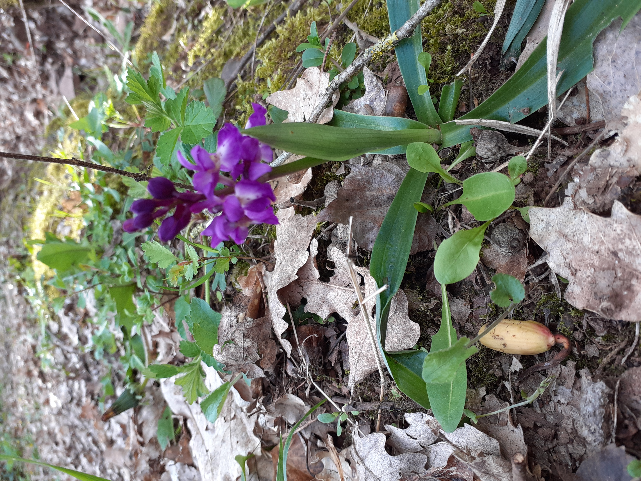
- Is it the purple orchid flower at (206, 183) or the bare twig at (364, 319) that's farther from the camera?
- Given the purple orchid flower at (206, 183) and the bare twig at (364, 319), the farther one from the lens is the bare twig.
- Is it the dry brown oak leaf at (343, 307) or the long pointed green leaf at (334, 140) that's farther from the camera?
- Given the dry brown oak leaf at (343, 307) and the long pointed green leaf at (334, 140), the farther one from the lens is the dry brown oak leaf.
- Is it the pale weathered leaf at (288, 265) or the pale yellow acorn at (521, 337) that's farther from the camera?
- Given the pale weathered leaf at (288, 265) and the pale yellow acorn at (521, 337), the farther one from the lens is the pale weathered leaf.
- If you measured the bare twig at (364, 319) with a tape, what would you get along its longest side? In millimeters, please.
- The overall length of the bare twig at (364, 319) works out to 78 mm.
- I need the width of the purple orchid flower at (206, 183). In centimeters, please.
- The purple orchid flower at (206, 183) is approximately 3 cm in width.
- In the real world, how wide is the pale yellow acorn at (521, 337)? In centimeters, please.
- Edge to edge, the pale yellow acorn at (521, 337) spans 1 cm.
